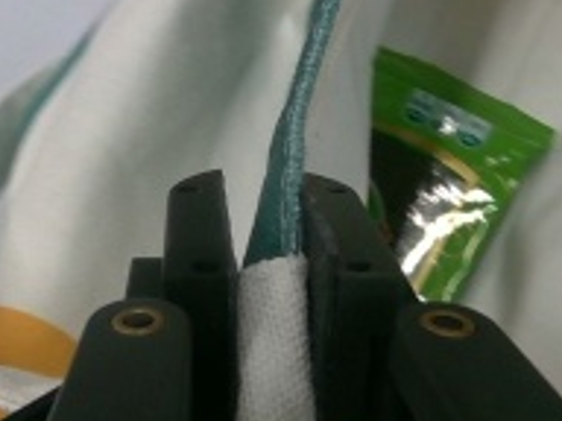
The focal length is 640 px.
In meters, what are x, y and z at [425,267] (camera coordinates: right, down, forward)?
(0.046, 0.019, 0.209)

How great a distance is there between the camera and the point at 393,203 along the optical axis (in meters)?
0.217

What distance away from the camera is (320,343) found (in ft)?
0.287

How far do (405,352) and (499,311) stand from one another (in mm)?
141

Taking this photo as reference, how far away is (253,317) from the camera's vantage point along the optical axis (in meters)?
0.093

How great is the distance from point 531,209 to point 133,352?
17.7 cm

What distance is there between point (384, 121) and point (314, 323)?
14.5 centimetres

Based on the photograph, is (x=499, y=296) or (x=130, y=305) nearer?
(x=130, y=305)

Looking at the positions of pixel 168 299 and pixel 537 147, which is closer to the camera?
pixel 168 299

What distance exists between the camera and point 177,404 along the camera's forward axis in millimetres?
63

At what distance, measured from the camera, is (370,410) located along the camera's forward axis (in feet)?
0.282

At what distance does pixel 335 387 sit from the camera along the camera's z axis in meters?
0.085

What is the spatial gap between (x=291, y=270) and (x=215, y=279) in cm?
1.7

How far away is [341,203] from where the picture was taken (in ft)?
0.338

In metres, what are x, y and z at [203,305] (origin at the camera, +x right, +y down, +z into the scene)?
(-0.011, 0.013, 0.084)

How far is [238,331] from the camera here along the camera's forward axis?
0.303 ft

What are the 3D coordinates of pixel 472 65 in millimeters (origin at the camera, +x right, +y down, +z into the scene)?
(71, -54, 252)

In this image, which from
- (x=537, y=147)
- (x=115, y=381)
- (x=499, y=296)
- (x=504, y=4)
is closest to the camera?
(x=115, y=381)

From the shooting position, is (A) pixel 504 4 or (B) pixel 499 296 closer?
(B) pixel 499 296

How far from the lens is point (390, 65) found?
0.235 meters

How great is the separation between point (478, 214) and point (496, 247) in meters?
0.013

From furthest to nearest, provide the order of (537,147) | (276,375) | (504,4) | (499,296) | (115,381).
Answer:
(504,4)
(537,147)
(499,296)
(276,375)
(115,381)
